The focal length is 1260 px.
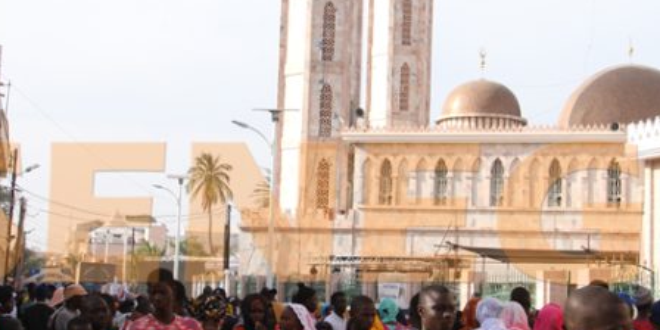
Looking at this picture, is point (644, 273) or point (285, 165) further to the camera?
point (285, 165)

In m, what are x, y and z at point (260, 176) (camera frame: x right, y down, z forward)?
(-2.01, 0.32, 36.32)

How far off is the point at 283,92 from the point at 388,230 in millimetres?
10877

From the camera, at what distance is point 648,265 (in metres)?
31.3

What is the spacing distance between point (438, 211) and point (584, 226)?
5.16 m

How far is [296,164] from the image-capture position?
5203 cm

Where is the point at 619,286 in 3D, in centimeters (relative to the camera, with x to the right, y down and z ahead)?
(526, 221, 2280)

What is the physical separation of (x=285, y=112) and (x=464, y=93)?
7.71m

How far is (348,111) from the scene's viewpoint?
52877 mm

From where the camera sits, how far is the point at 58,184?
2846cm

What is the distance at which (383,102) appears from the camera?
61.8 meters

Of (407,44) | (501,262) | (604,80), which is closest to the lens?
(501,262)

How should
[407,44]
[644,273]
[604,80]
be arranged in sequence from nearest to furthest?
[644,273] < [604,80] < [407,44]

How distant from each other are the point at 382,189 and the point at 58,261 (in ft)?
132

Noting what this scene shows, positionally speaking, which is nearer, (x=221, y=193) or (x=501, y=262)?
(x=501, y=262)

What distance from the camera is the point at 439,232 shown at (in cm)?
4479

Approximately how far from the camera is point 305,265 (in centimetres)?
4620

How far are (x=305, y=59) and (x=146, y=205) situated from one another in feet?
76.8

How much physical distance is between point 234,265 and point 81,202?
1286 inches

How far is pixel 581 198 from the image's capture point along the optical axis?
4369 centimetres

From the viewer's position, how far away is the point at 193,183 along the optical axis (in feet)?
220

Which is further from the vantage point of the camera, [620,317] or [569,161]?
[569,161]

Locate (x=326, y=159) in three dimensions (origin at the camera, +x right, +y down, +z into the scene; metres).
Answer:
(-0.15, -0.21, 51.54)
